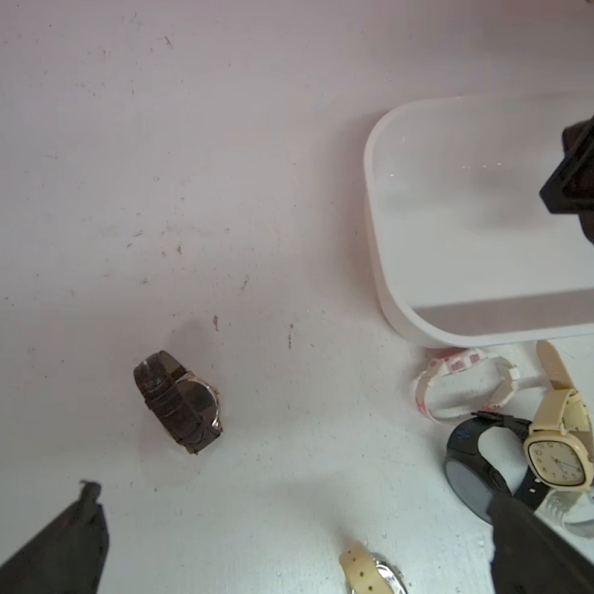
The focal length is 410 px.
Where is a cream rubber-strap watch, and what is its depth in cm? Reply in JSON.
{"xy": [561, 442], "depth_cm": 23.8}
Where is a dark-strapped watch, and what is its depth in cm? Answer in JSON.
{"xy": [477, 480], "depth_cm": 23.1}
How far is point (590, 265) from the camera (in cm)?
31.6
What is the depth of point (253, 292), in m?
0.306
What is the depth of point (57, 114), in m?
0.351
